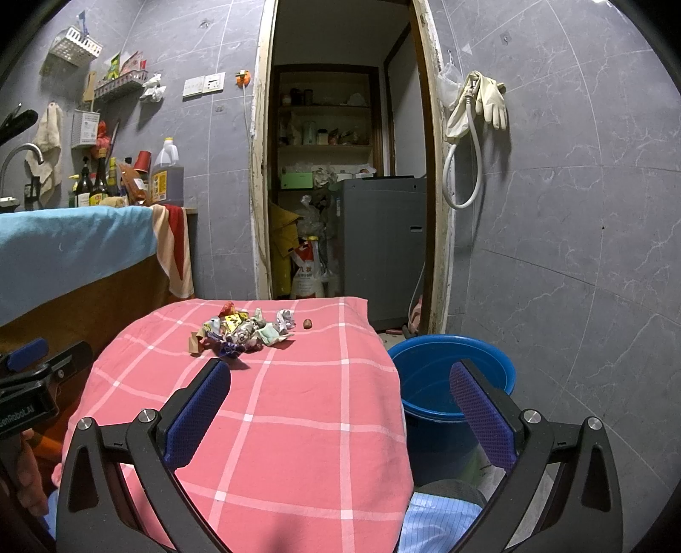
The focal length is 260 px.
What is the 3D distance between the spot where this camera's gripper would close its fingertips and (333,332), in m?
0.287

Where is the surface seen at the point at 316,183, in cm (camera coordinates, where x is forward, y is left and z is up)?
(193.8, 16.6, 77.8)

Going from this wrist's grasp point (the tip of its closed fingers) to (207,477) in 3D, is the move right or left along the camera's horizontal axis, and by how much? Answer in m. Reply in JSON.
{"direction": "left", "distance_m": 0.118}

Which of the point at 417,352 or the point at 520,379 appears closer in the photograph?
the point at 417,352

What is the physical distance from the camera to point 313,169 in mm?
2024

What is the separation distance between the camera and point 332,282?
1707 millimetres

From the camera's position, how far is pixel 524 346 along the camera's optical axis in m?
0.672

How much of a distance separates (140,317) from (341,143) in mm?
2004

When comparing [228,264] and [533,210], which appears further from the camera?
[228,264]

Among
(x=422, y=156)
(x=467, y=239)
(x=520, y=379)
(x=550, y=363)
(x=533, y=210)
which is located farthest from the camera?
(x=422, y=156)

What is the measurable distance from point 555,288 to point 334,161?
1.935 metres

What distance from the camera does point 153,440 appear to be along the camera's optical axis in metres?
0.052

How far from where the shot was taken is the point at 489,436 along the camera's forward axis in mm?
67

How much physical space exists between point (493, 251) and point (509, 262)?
0.094 meters

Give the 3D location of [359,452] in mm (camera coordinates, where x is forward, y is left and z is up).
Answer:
(217, -21, -166)

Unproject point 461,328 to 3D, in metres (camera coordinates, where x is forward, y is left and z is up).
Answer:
(1.073, -0.555, -0.205)

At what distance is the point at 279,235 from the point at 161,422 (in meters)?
1.796

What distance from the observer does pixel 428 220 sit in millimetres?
1065

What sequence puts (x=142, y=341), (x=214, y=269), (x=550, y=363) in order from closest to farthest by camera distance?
(x=142, y=341) < (x=550, y=363) < (x=214, y=269)

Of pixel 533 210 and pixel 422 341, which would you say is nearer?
pixel 422 341

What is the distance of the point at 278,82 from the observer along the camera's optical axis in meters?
1.731

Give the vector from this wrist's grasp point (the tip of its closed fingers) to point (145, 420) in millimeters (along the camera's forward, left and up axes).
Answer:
(-72, 62, -7)

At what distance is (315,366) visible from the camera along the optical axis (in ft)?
1.090

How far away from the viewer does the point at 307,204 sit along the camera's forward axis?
182.1 cm

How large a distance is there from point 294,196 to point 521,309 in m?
1.721

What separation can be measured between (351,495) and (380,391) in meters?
0.145

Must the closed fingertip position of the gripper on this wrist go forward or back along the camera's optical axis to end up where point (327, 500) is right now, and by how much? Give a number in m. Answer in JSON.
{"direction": "forward", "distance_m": 0.032}
